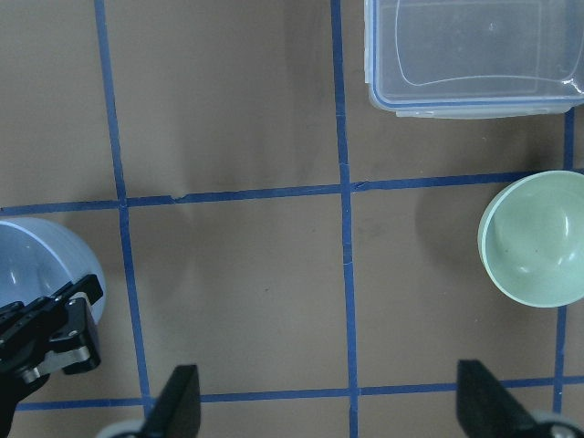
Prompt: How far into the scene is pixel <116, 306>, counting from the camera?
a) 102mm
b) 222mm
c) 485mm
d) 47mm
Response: c)

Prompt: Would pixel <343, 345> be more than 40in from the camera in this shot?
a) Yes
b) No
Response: b)

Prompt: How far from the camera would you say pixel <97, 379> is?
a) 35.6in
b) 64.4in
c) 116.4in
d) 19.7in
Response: d)

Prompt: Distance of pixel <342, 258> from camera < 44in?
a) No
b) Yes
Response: b)

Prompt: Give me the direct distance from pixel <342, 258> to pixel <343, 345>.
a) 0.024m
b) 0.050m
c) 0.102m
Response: c)

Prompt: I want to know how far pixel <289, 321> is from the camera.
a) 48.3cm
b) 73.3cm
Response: a)

